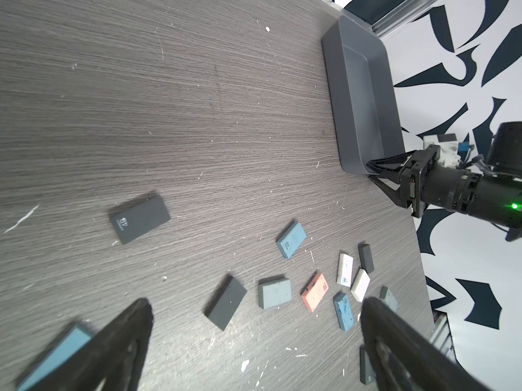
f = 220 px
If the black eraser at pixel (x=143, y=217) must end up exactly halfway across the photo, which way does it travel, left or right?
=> right
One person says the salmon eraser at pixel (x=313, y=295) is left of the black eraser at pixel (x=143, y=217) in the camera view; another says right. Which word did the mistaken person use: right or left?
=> left
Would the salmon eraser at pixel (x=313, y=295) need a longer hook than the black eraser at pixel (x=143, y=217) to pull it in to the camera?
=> yes
